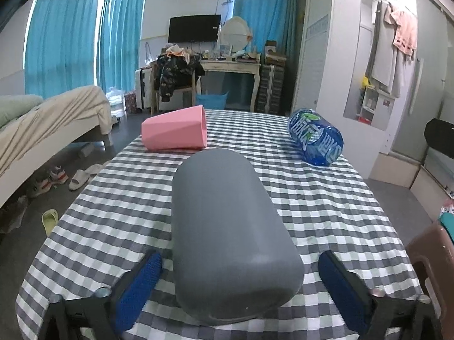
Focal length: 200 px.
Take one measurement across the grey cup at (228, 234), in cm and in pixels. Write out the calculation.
True size ≈ 6.1 cm
Endpoints: (172, 263), (276, 210)
Apparent size = √((276 - 172)² + (263 - 210)²) = 117 px
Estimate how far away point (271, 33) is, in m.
1.834
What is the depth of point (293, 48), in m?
1.850
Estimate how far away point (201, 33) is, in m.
1.855
